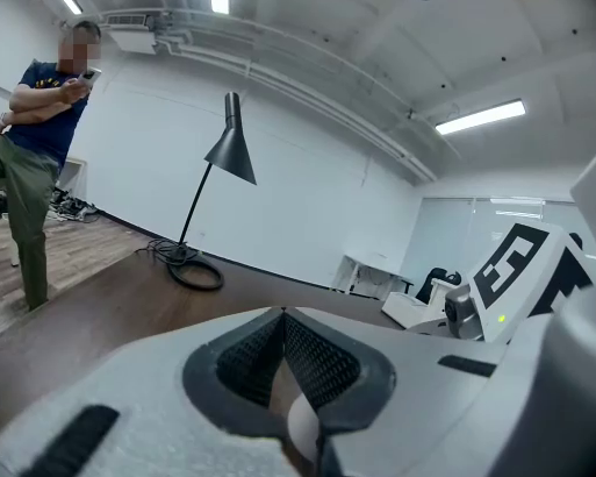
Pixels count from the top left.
From the viewpoint of this photo, the black lamp at column 231, row 147 is 36 centimeters away.
In this photo, of the surface at column 410, row 235 and the surface at column 286, row 244, the one closer to the camera is the surface at column 286, row 244.
In this image, the depth of the surface at column 315, row 132 is roughly 257 centimeters.
